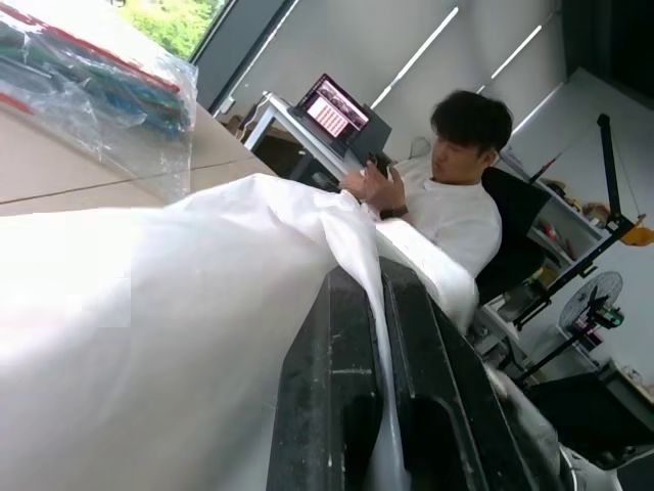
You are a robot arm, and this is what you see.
Compute the depth of the spot at pixel (390, 168) in camera coordinates.

Roughly 108.8 centimetres from the viewpoint.

Compute the depth of the spot at pixel (124, 135) in camera coordinates.

Roughly 41.8 centimetres from the viewpoint.

Compute the depth of the spot at pixel (15, 182) in camera coordinates.

Roughly 29.0 centimetres from the viewpoint.

Compute the depth of the spot at pixel (480, 146) in camera coordinates.

Roughly 106.9 centimetres from the viewpoint.

Compute the depth of the spot at pixel (389, 362) in camera coordinates.

Roughly 6.5 centimetres from the viewpoint.

Compute the depth of the spot at pixel (147, 107) in camera coordinates.

Roughly 47.5 centimetres from the viewpoint.

